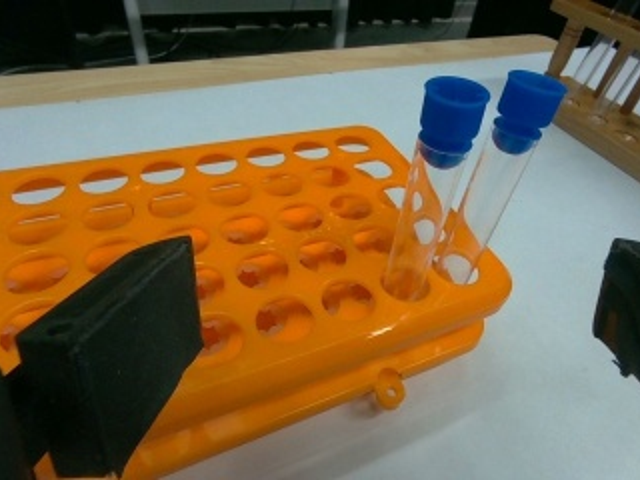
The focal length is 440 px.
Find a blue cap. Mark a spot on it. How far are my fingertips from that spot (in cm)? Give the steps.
Where the fingertips would meet: pixel (393, 269), depth ~ 11.4 cm
Blue cap: pixel (535, 93), depth ~ 11.4 cm
Ahead = object depth - fingertip depth = 11.4 - 11.4 = 0.0 cm
Right of the fingertips ~ 3.7 cm
Down from the fingertips ~ -4.6 cm
Total distance = sqrt(ahead**2 + right**2 + down**2) = sqrt(0.0**2 + 3.7**2 + (-4.6)**2) = 5.9 cm
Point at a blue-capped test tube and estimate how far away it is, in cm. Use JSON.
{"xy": [457, 97], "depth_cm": 11.0}
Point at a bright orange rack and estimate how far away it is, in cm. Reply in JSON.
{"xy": [277, 201], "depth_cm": 17.9}
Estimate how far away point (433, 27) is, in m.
2.434
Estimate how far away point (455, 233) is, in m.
0.152
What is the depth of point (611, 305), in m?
0.084
